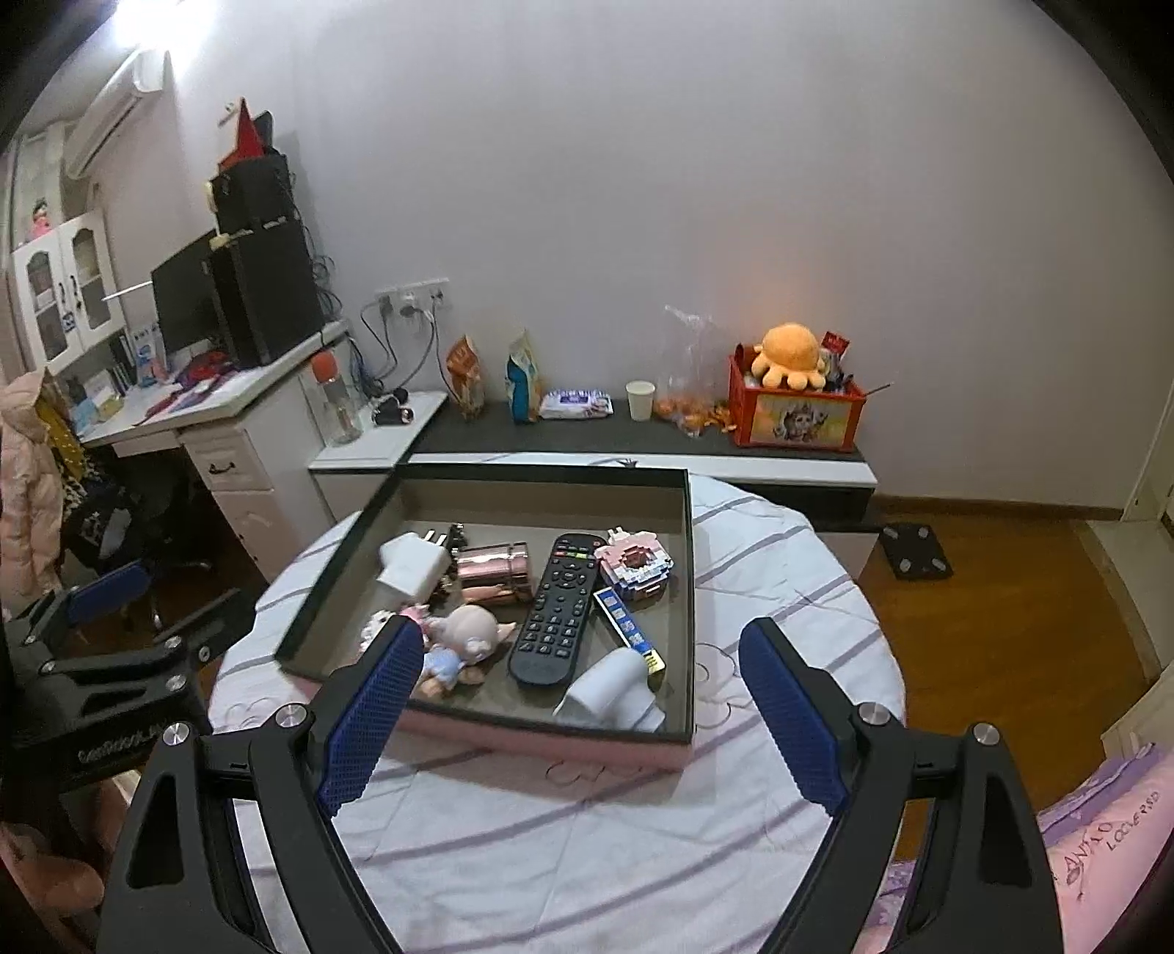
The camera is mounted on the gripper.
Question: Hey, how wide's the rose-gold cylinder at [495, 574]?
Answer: 5.2 centimeters

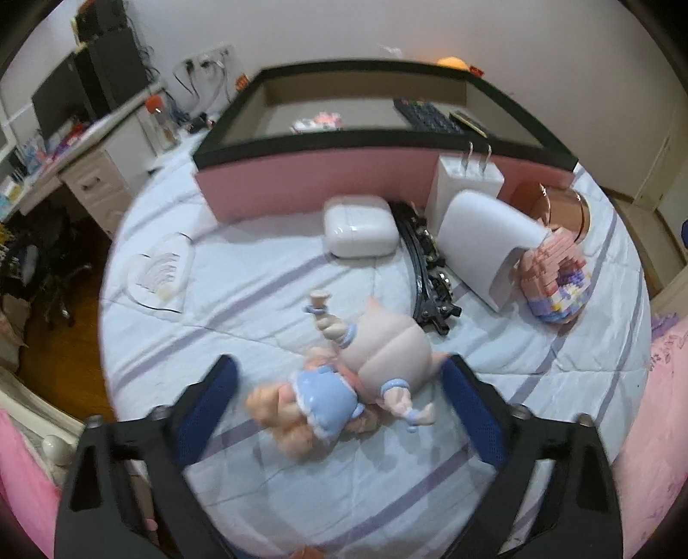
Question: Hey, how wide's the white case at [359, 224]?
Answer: 4.2 centimeters

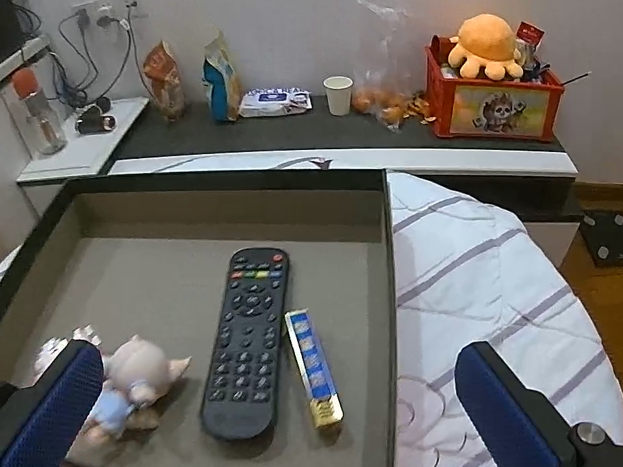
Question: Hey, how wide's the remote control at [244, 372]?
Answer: 4.1 centimeters

